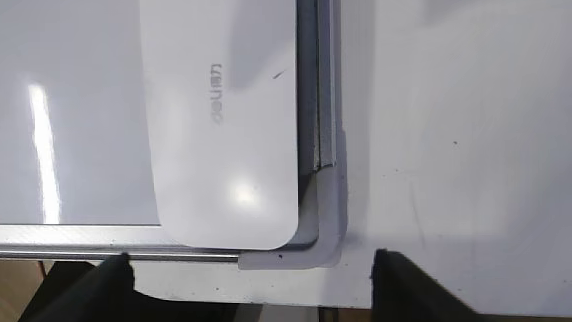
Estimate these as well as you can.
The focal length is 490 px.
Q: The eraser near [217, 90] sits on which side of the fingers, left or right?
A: left
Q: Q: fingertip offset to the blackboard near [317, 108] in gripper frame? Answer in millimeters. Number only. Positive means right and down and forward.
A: [+32, -14, +107]
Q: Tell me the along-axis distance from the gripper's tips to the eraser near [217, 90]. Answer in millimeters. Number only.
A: 87
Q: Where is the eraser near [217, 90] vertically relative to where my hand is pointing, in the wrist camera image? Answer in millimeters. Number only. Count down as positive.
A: -27
